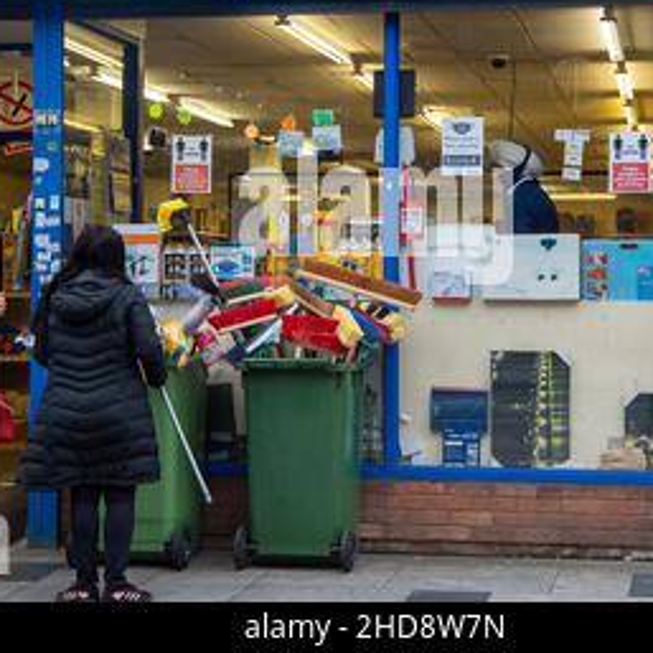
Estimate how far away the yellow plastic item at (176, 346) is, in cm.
702.3
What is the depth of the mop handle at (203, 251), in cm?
781.2
